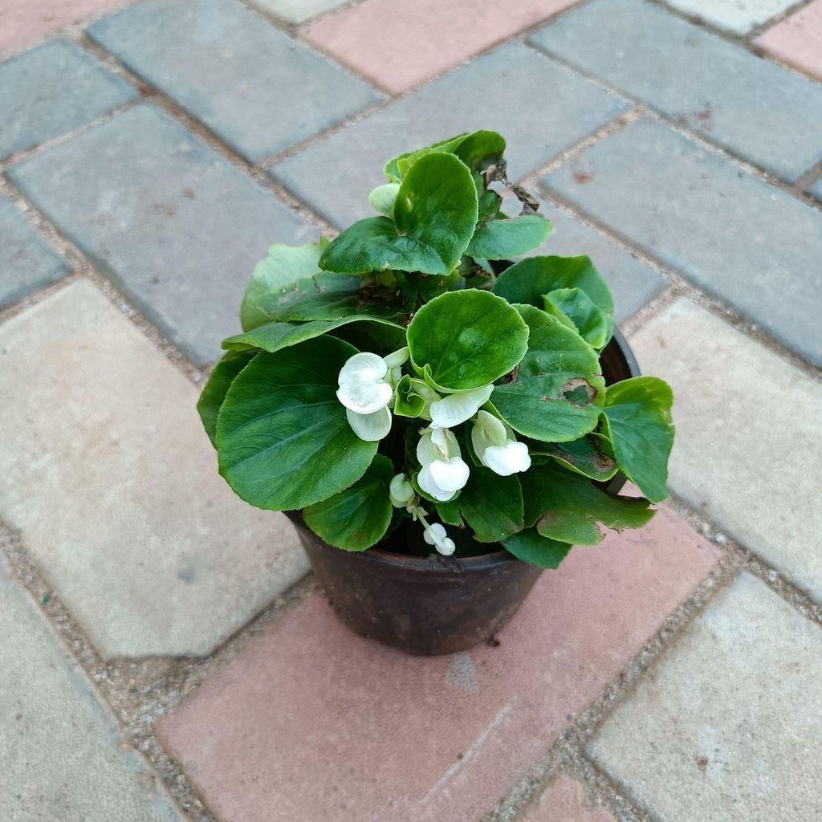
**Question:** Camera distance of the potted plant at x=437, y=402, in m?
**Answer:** 0.355

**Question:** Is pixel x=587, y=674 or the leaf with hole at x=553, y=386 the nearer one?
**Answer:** leaf with hole at x=553, y=386

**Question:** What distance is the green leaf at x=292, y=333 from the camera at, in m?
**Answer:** 0.357

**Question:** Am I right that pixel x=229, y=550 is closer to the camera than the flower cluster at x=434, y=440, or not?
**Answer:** No

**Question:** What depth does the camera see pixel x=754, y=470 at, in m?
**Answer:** 0.546

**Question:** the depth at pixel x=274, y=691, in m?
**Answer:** 0.480

